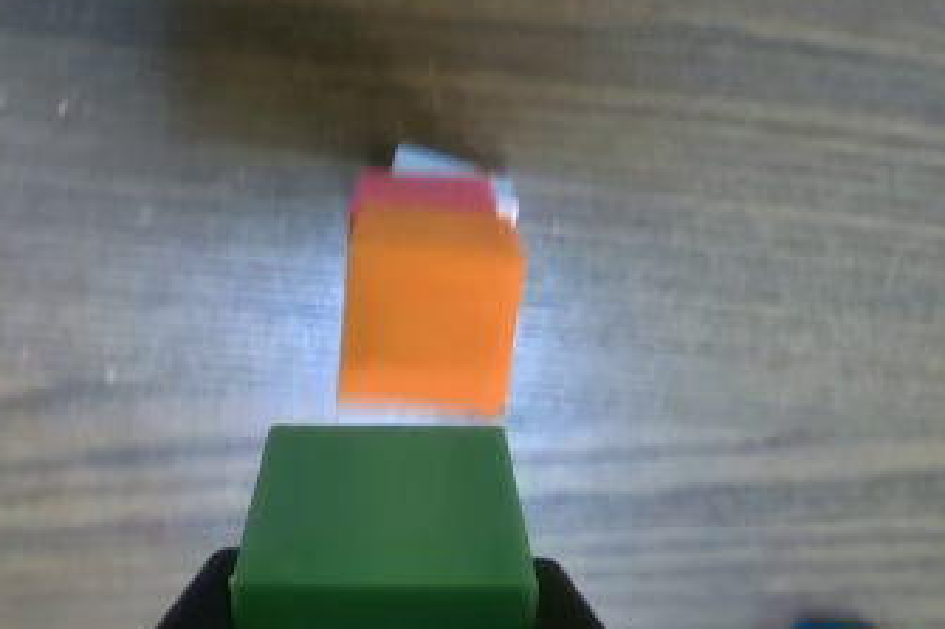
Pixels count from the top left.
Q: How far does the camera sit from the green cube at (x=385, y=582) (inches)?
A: 3.2
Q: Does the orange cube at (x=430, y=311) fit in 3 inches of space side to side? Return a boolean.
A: true
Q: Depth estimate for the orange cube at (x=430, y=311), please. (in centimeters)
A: 14.4
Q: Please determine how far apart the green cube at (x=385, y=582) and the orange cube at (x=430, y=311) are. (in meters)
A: 0.068
